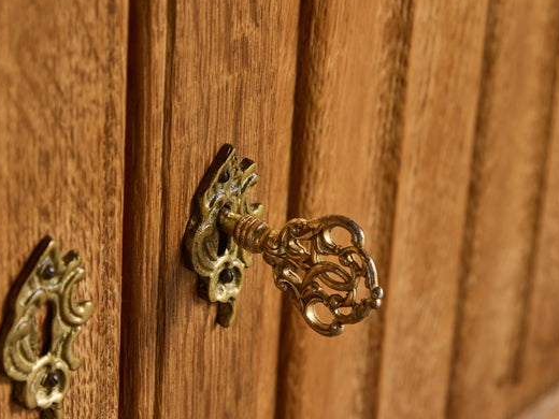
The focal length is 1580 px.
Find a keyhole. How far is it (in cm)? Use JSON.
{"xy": [43, 329], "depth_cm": 48.9}
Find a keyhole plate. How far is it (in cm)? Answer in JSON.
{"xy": [211, 239], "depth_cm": 52.8}
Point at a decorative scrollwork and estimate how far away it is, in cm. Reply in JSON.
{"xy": [58, 338], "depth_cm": 49.2}
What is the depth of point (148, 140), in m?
0.499
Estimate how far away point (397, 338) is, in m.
0.668
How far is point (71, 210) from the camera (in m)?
0.485
